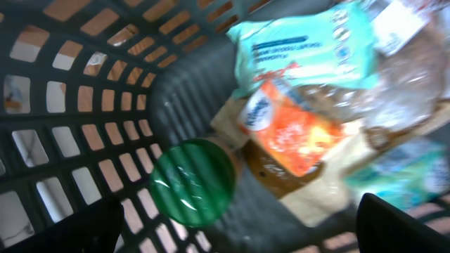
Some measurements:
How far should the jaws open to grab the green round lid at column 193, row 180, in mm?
64 mm
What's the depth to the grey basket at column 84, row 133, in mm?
170 mm
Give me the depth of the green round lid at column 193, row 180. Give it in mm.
173 mm
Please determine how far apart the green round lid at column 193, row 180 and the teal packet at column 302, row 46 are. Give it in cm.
14.4 cm
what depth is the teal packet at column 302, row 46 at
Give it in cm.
19.4 cm
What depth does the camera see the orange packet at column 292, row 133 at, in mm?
181 mm
